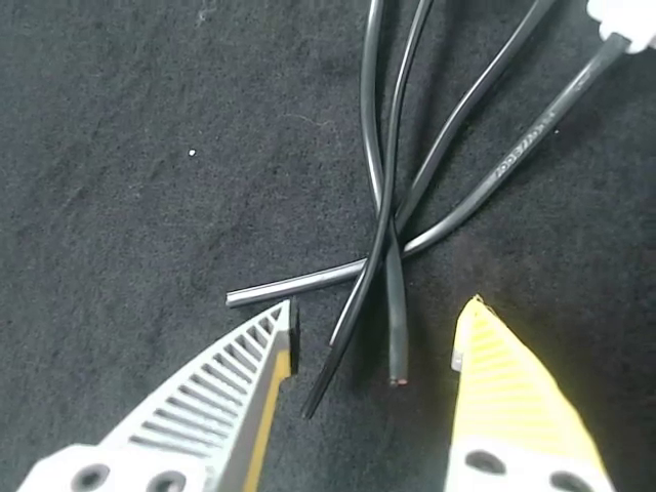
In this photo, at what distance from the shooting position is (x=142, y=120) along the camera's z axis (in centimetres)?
17.6

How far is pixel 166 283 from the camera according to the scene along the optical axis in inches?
6.54

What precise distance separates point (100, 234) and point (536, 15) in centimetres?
16.4

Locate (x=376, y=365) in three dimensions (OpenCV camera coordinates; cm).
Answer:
(1.8, 3.8, 14.1)

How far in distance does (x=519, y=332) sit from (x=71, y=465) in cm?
11.2

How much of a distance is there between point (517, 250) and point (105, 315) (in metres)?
0.142

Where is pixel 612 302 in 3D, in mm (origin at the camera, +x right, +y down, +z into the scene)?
(79, 17, 125)

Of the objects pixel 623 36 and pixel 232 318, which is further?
pixel 232 318

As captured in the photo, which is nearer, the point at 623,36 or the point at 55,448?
the point at 623,36

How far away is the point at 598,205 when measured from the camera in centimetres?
12.8

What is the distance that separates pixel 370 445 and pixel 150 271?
0.096 metres

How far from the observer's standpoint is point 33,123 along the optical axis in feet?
0.628

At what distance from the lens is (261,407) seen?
9.6 centimetres

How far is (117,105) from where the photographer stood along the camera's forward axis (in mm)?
180

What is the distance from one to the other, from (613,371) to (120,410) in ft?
0.512

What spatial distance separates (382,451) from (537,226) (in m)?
0.079

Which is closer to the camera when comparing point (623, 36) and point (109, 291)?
point (623, 36)

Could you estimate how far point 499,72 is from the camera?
139 millimetres

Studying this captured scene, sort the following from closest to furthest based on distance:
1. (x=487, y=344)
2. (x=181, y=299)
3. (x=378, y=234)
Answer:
(x=487, y=344), (x=378, y=234), (x=181, y=299)

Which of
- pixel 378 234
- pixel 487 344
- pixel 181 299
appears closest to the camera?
pixel 487 344

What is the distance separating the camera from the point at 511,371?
0.102 meters

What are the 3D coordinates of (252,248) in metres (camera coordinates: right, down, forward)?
(-0.022, 0.003, 0.158)

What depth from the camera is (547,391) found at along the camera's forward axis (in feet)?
0.309
